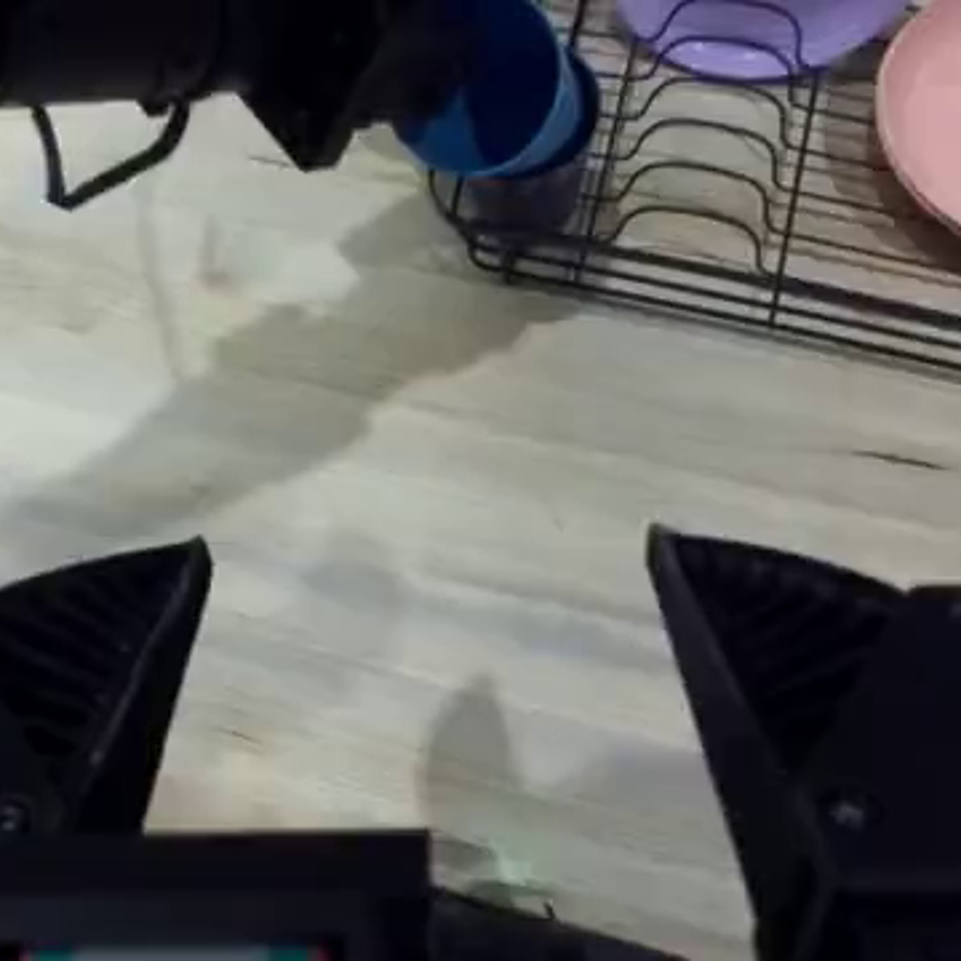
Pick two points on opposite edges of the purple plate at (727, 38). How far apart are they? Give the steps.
Actual size ≈ 12.9 cm
Edge pixels: (639, 40), (871, 40)
Size in pixels = 871 - 639 = 232 px
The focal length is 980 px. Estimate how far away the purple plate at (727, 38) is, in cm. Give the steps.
Distance from the camera = focal length * actual size / size in pixels = 980 * 12.9 / 232 = 54.5 cm
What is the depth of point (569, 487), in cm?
54.6
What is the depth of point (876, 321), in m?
0.552
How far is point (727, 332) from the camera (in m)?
0.559
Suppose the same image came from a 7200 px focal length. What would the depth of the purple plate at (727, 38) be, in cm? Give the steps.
Distance from the camera = focal length * actual size / size in pixels = 7200 * 12.9 / 232 = 400.3 cm
